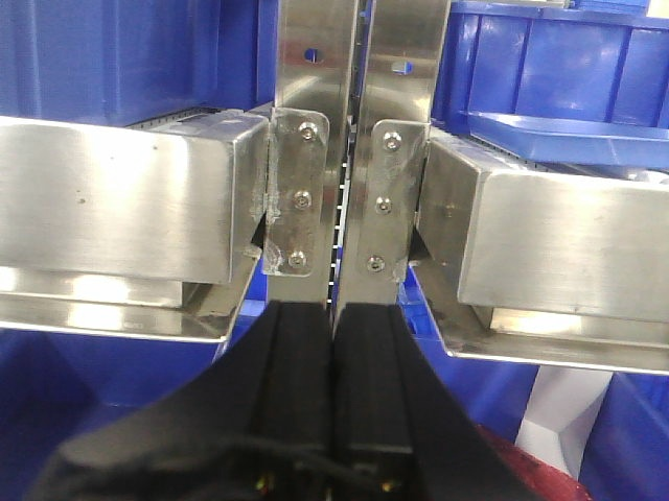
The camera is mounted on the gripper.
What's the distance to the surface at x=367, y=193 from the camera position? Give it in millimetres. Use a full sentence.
Seen from the camera, the surface at x=367, y=193 lies at a depth of 362 mm.
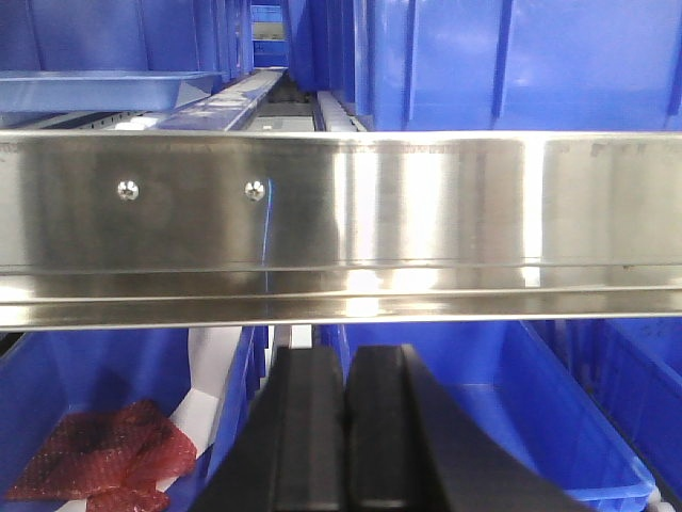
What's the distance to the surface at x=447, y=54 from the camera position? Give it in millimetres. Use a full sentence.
Seen from the camera, the surface at x=447, y=54 lies at a depth of 328 mm.
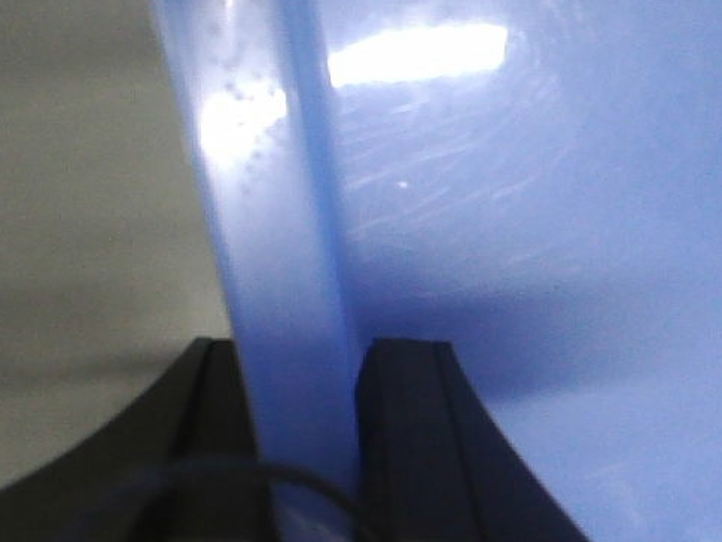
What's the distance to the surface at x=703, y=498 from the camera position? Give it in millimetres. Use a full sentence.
Seen from the camera, the surface at x=703, y=498 lies at a depth of 160 mm.
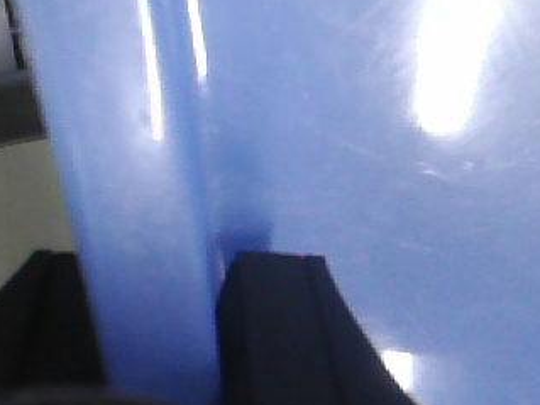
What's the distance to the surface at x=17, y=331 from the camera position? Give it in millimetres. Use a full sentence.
Seen from the camera, the surface at x=17, y=331 lies at a depth of 86 mm.
